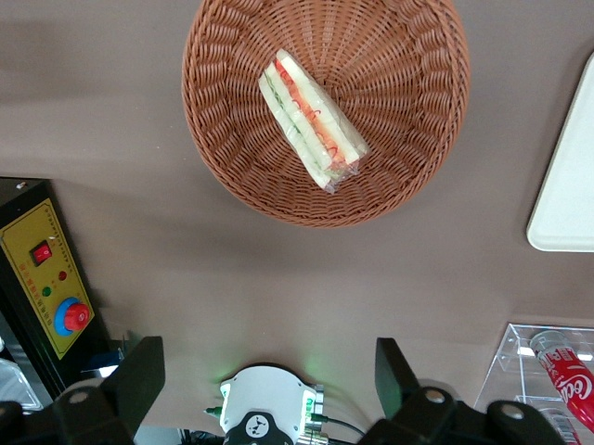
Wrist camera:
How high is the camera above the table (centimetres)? The camera is 43.8 cm above the table.
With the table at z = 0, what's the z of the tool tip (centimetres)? To bring its tips level with the table, the hand must descend 32.7 cm.
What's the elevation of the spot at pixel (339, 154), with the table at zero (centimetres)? Relative to the table, the height of the spot at pixel (339, 154) is 12.1 cm.
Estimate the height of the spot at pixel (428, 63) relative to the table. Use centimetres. Measured up from the table, the spot at pixel (428, 63) is at 2.2 cm.
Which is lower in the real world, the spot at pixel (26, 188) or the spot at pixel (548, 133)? Of the spot at pixel (26, 188) and the spot at pixel (548, 133), the spot at pixel (548, 133) is lower.
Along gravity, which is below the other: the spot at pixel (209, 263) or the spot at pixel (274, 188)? Of the spot at pixel (209, 263) and the spot at pixel (274, 188), the spot at pixel (209, 263) is lower.
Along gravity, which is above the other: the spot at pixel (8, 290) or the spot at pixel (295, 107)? Of the spot at pixel (8, 290) and the spot at pixel (295, 107), the spot at pixel (8, 290) is higher.
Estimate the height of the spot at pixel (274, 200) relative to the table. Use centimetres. The spot at pixel (274, 200) is 3.9 cm above the table.
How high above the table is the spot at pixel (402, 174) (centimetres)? The spot at pixel (402, 174) is 3.7 cm above the table.
